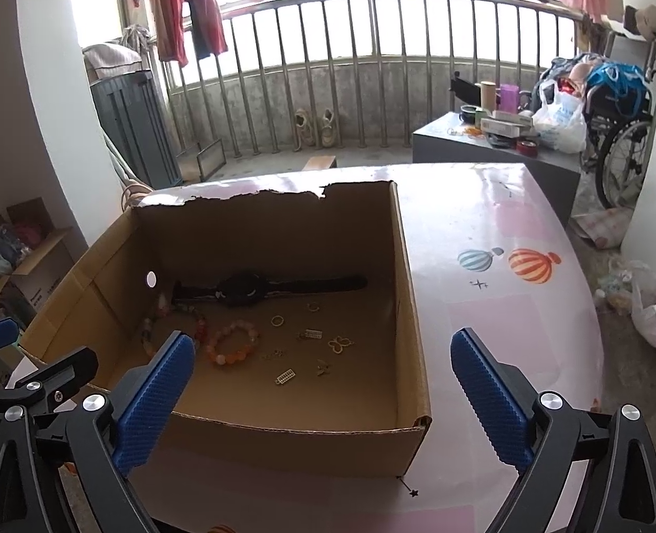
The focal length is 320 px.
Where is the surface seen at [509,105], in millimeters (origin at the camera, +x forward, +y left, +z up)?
(899, -639, 552)

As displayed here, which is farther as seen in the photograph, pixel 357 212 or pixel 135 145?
pixel 135 145

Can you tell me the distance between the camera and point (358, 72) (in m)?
1.742

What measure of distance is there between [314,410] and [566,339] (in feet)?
0.832

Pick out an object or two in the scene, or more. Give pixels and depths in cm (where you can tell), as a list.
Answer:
- pink table (500, 311): 29.9 cm
- open cardboard box (412, 320): 16.4 cm
- small orange bead bracelet (234, 345)
- large multicolour bead bracelet (150, 326)
- black watch (242, 288): 35.0 cm
- wheelchair (625, 153)

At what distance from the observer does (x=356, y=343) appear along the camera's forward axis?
295 millimetres

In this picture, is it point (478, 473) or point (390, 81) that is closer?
point (478, 473)

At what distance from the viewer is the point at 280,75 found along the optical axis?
71.15 inches

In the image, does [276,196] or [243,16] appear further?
[243,16]

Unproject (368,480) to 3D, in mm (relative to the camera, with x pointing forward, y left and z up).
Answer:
(197, -29, -156)

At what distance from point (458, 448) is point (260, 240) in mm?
276

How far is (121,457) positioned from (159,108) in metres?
1.787

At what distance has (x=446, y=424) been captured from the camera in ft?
0.727

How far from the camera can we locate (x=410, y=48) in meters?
1.582

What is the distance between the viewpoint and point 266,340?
0.309 meters

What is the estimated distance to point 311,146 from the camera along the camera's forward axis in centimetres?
211.7

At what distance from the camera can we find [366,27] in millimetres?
1533

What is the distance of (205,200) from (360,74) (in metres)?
1.846
